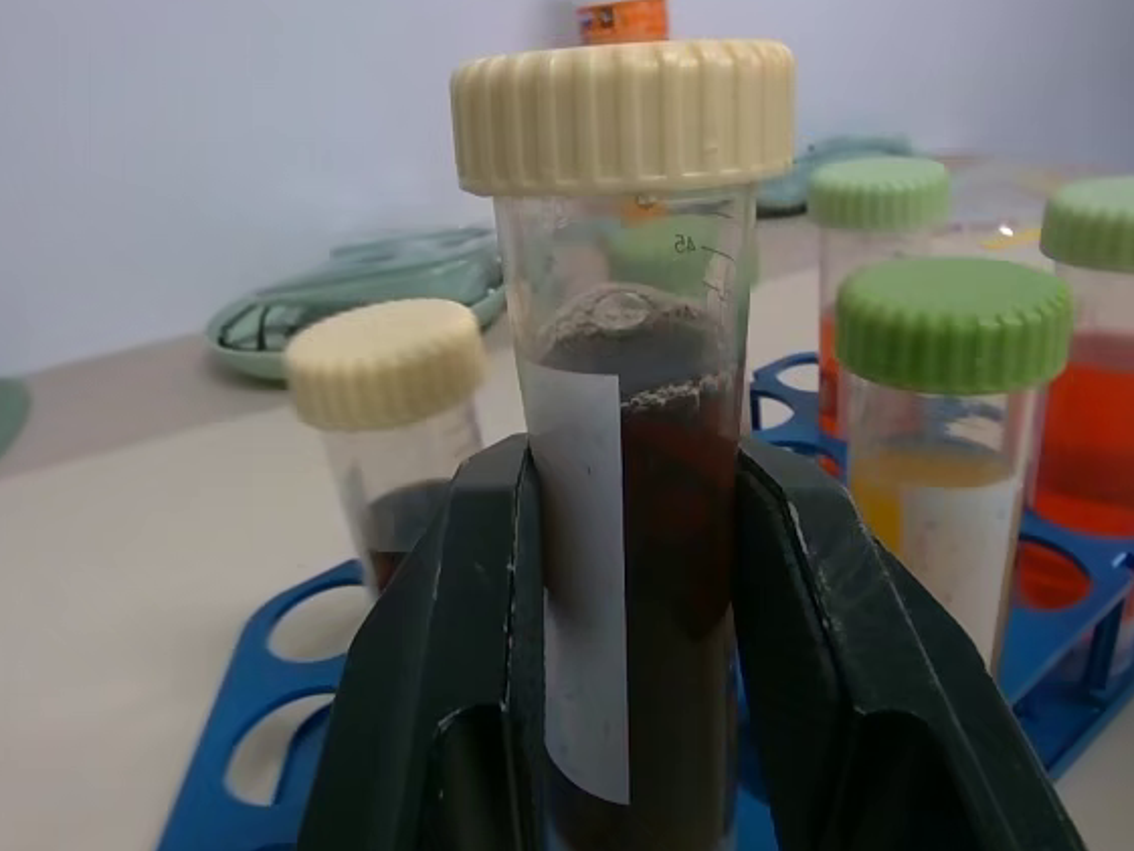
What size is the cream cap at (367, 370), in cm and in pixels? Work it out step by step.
Physical span ≈ 3.5 cm
Edges: (291, 389), (482, 342)
Span in pixels = √((482 - 291)² + (389 - 342)²) = 197 px
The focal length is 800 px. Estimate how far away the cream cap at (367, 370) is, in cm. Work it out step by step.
Depth = focal length × physical span / span in pixels = 800 × 3.5 / 197 = 14.2 cm
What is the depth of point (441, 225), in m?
0.603
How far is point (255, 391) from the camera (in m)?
0.446
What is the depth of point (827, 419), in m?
0.226
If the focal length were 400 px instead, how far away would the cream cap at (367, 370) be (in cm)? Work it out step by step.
Depth = focal length × physical span / span in pixels = 400 × 3.5 / 197 = 7.1 cm
